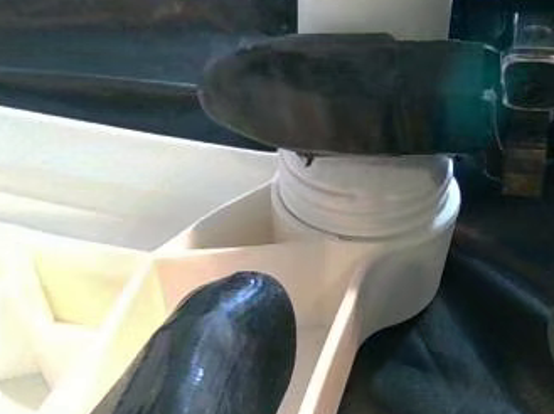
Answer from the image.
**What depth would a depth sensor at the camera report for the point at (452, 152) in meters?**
Somewhere near 0.140 m.

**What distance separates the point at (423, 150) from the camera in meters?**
Approximately 0.140 m.

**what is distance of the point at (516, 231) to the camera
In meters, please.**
0.207 m, roughly.

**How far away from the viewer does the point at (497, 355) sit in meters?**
It's roughly 0.173 m from the lens.

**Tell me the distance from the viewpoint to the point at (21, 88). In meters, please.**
Estimated at 0.269 m.

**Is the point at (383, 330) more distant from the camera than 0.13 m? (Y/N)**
Y

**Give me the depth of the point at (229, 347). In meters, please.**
Depth: 0.077 m.

